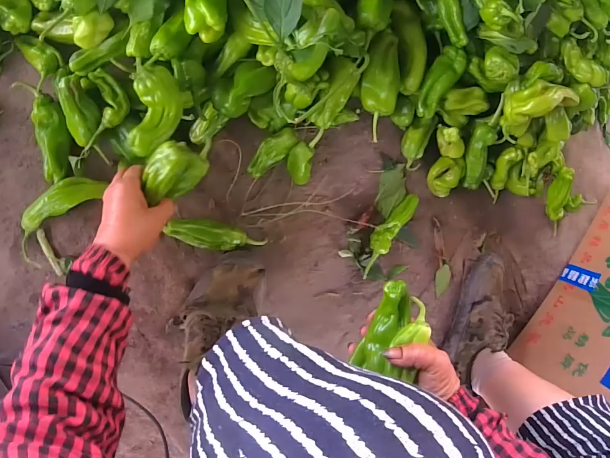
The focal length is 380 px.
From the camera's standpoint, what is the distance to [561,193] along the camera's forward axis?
0.572 metres

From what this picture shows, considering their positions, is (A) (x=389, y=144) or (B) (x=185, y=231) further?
(A) (x=389, y=144)

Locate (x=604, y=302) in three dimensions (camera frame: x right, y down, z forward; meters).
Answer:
(0.530, 0.115, 0.509)

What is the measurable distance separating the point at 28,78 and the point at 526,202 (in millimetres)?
836

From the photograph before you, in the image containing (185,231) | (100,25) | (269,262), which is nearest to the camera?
(100,25)

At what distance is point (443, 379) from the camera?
31.5 cm

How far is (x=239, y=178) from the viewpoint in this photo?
50.8cm

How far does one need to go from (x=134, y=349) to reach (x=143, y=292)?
83 millimetres

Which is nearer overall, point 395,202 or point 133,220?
point 133,220

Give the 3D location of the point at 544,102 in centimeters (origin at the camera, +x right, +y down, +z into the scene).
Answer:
(31.3, -16.9, 40.9)

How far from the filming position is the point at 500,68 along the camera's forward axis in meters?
0.416

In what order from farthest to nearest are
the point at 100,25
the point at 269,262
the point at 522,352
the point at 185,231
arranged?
the point at 522,352 > the point at 269,262 > the point at 185,231 > the point at 100,25

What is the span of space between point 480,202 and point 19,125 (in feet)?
2.448

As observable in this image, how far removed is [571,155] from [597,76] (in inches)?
9.42

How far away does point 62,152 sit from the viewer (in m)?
0.425

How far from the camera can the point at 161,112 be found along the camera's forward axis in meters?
0.379

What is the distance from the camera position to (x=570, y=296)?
23.09 inches

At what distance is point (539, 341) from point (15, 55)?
968mm

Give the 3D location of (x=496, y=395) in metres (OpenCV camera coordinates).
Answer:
(0.294, 0.244, 0.485)

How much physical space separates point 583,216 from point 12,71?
3.450ft

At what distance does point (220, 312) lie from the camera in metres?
0.462

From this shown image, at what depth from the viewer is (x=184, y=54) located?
1.288 ft
